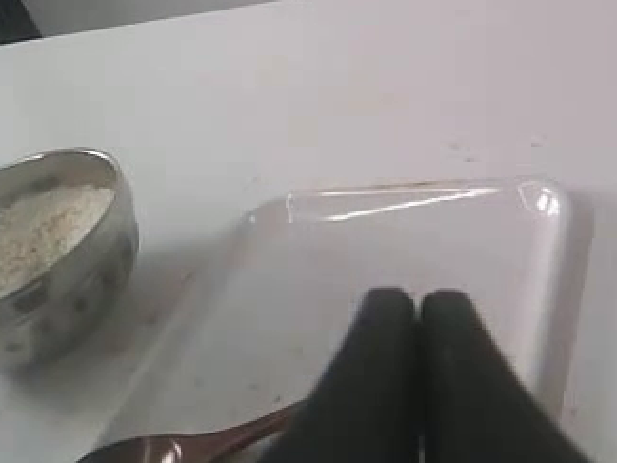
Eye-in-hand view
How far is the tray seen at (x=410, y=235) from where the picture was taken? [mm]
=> 471 mm
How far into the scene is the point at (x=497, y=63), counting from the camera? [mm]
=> 563 mm
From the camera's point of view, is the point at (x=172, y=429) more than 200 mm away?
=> Yes
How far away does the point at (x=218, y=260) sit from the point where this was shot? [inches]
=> 21.1 in
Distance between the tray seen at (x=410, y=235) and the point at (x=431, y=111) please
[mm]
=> 111 mm
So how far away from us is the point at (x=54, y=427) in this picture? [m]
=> 0.482 m
